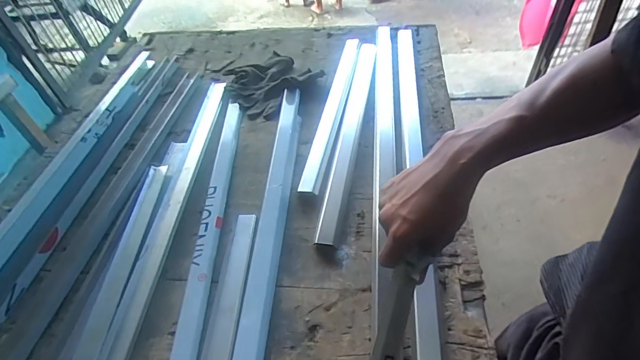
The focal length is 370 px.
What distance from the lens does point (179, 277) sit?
619 mm

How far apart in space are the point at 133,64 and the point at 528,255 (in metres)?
1.531

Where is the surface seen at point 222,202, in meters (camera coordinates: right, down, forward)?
(-0.187, 0.043, 0.706)

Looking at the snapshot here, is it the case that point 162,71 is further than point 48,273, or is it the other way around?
point 162,71

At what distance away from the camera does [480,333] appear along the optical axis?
0.513 metres

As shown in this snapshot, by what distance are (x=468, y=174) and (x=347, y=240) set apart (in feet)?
1.032

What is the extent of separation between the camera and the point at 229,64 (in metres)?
1.039

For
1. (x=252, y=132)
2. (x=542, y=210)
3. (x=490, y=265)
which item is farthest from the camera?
(x=542, y=210)

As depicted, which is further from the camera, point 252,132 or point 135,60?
point 135,60

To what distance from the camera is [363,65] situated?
98.6cm

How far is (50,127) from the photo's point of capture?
2.255m

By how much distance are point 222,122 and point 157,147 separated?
0.154 m

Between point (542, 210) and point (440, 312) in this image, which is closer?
point (440, 312)

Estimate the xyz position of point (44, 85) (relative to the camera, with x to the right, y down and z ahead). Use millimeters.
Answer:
(-1704, -586, 2288)

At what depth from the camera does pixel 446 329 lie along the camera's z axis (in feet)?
1.707

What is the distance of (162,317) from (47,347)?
0.561 feet

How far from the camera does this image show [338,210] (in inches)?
26.47

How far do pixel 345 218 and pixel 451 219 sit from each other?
30.7cm

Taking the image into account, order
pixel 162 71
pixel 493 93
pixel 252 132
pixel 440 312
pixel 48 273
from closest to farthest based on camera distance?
1. pixel 440 312
2. pixel 48 273
3. pixel 252 132
4. pixel 162 71
5. pixel 493 93

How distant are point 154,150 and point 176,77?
283mm

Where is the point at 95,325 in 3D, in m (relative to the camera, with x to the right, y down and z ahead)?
(-0.332, 0.216, 0.548)

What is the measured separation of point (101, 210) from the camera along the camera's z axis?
0.726 meters

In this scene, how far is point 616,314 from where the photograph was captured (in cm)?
27.6
